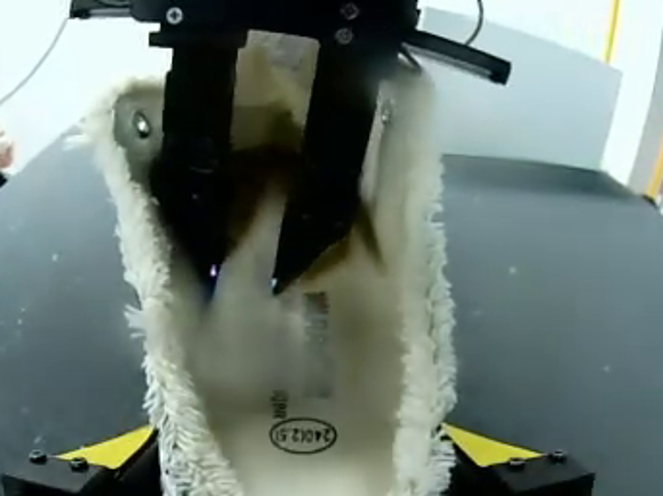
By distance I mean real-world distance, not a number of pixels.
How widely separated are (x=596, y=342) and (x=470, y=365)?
80mm

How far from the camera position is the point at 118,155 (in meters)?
0.104

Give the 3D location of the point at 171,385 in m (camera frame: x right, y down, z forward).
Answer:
(-0.036, 0.030, 0.083)

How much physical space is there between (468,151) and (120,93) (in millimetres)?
351

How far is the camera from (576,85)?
37.2 cm

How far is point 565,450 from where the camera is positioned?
0.389 ft

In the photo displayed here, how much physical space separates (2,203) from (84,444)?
0.254m

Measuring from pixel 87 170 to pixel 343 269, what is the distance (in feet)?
0.885

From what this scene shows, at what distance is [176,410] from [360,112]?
3.82 inches

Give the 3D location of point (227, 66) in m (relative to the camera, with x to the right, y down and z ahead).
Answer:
(-0.030, -0.055, 0.111)

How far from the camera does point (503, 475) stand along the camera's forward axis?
69 millimetres

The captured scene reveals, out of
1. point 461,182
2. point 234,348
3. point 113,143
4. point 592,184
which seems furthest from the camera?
point 592,184

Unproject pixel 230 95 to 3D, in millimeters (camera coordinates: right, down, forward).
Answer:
(-31, -48, 119)

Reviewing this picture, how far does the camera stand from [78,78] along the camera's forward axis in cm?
120.3

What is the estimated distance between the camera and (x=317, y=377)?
0.391 feet

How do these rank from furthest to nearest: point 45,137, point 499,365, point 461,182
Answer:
point 45,137 → point 461,182 → point 499,365

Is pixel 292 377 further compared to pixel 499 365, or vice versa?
pixel 499 365

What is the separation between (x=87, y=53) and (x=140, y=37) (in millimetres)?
206

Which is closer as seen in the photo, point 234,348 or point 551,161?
point 234,348

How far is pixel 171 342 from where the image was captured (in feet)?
0.288

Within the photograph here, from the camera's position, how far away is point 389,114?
0.122m

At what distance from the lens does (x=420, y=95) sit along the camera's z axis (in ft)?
0.373
